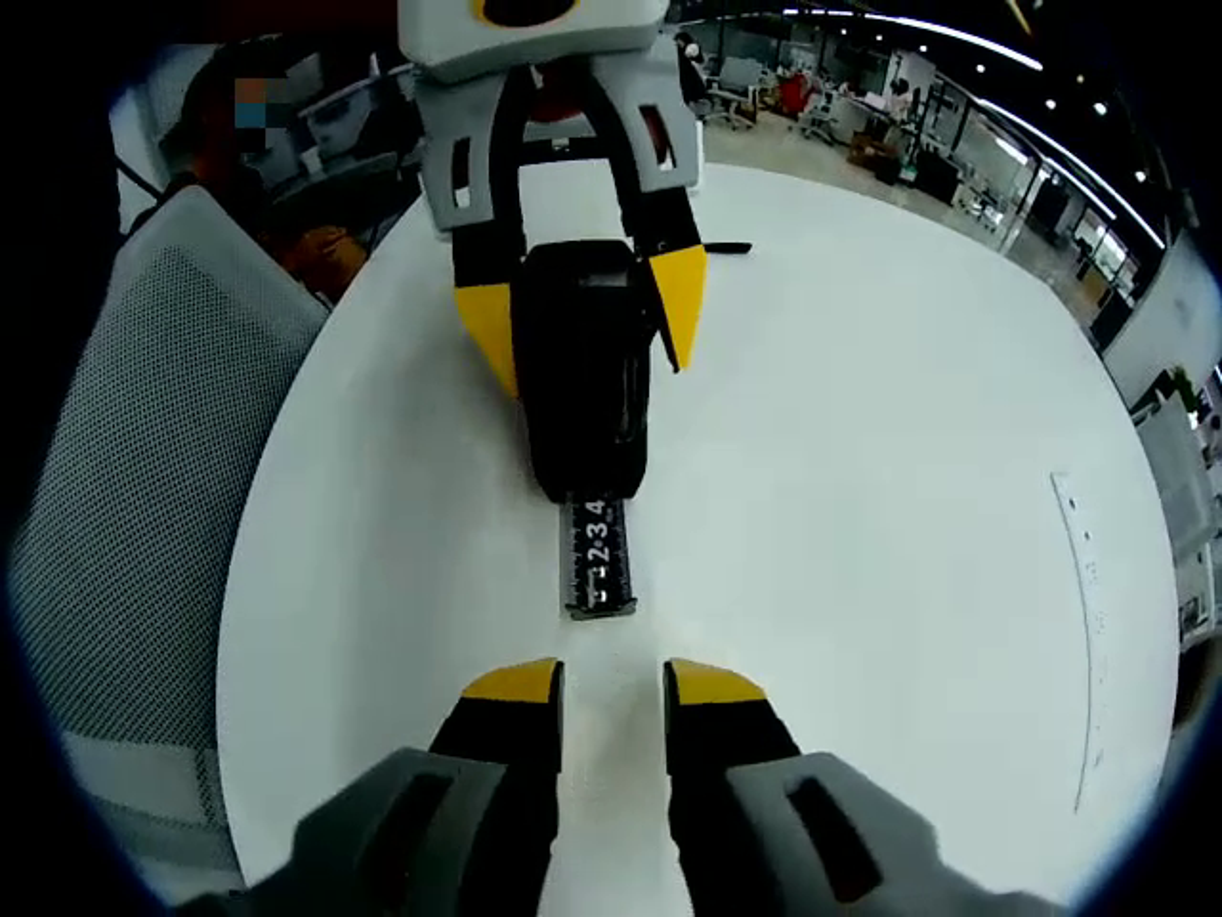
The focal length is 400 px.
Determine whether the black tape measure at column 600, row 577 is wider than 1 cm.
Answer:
Yes.
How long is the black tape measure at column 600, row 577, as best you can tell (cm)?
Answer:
About 4.6 cm, I think.
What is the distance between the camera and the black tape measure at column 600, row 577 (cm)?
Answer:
Close to 14.4 cm.
